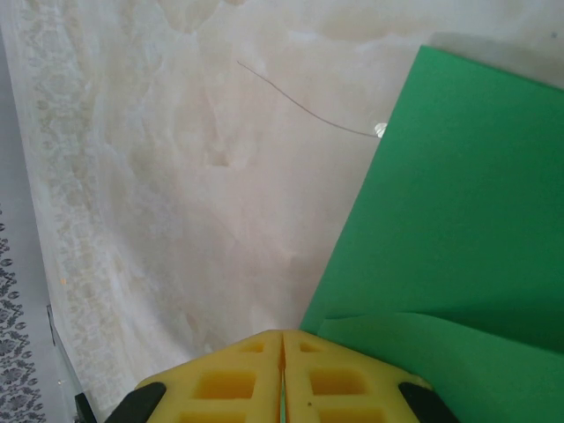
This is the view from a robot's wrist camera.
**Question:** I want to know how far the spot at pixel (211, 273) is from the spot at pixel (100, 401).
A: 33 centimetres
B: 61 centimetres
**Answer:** A: 33 centimetres

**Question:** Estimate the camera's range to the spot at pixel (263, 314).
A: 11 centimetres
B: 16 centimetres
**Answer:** A: 11 centimetres

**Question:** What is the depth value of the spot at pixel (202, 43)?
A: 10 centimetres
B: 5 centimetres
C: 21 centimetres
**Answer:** A: 10 centimetres

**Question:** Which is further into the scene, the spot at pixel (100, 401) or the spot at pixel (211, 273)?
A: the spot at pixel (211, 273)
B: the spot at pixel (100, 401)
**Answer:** B: the spot at pixel (100, 401)

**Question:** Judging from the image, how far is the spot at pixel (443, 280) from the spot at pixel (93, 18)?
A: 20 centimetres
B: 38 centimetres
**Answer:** A: 20 centimetres

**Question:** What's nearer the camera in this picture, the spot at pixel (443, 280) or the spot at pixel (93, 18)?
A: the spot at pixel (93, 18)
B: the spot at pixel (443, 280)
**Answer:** B: the spot at pixel (443, 280)

